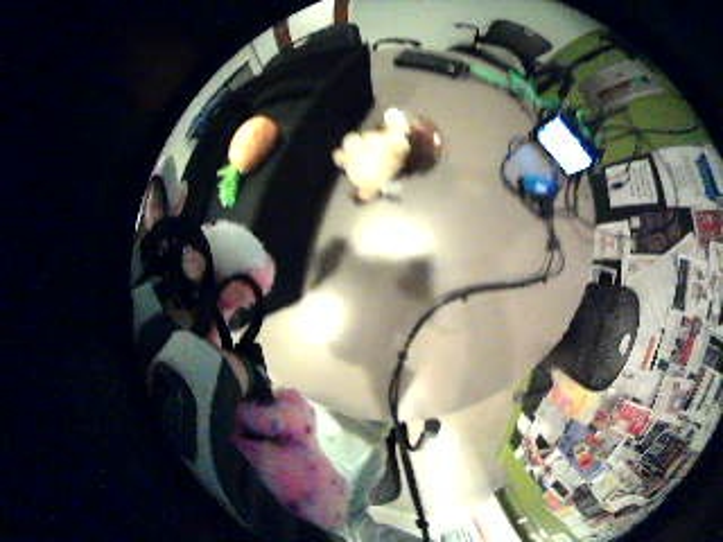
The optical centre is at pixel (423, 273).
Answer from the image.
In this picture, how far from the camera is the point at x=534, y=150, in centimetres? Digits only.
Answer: 28.0
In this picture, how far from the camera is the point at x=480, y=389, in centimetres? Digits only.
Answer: 30.7
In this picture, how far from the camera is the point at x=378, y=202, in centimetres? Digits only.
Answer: 25.4
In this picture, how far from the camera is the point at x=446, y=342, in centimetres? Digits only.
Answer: 28.7
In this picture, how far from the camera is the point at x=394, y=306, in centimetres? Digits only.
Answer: 27.0
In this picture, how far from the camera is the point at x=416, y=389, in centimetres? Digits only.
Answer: 28.9
